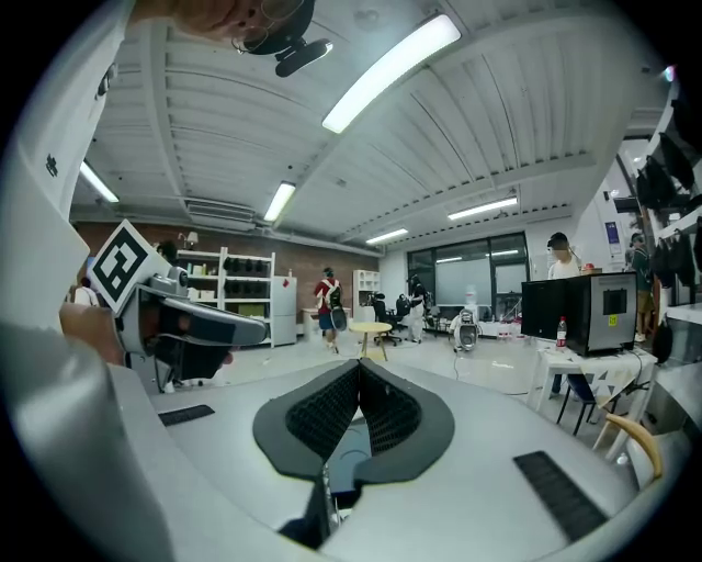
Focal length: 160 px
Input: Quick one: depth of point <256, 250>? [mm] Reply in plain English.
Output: The camera sees point <256, 250> at a depth of 3609 mm.
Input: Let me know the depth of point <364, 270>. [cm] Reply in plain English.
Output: Along the camera's viewing axis, point <364, 270> is 548.4 cm out.
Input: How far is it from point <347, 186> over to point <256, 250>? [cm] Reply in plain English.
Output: The Euclidean distance from point <347, 186> to point <256, 250> measures 267.4 cm.
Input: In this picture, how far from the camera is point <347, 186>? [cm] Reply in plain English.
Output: Relative to the camera, point <347, 186> sits at a depth of 250.9 cm.
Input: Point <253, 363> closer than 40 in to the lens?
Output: Nope.
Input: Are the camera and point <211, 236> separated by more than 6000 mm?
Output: Nope.
